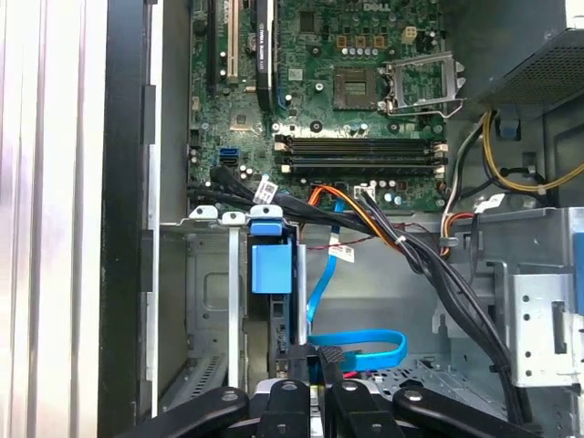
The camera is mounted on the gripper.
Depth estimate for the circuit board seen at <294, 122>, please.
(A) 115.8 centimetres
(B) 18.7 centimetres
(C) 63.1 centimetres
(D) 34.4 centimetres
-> (D) 34.4 centimetres
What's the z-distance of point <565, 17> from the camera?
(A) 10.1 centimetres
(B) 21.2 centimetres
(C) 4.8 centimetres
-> (B) 21.2 centimetres
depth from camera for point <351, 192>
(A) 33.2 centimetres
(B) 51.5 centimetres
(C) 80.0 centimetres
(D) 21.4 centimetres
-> (A) 33.2 centimetres
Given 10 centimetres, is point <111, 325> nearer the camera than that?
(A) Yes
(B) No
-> (B) No
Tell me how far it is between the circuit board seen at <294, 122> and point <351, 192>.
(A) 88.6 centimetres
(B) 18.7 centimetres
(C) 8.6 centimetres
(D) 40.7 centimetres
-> (C) 8.6 centimetres
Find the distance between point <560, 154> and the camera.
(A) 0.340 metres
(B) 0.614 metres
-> (A) 0.340 metres
